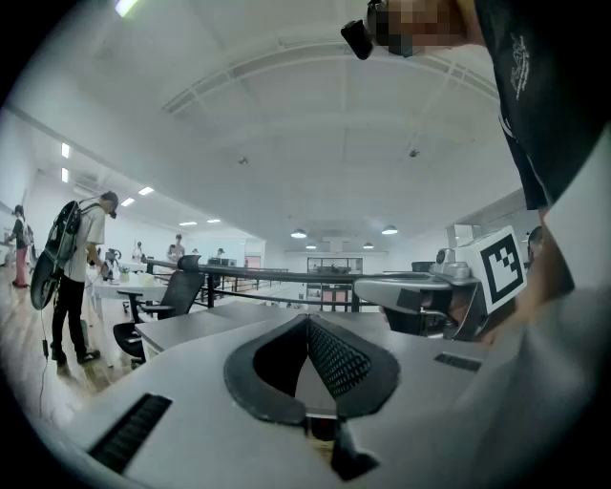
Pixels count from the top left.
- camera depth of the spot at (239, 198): 374 cm
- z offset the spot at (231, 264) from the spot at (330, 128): 226 cm
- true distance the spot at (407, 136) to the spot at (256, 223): 487 cm
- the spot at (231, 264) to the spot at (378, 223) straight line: 580 cm
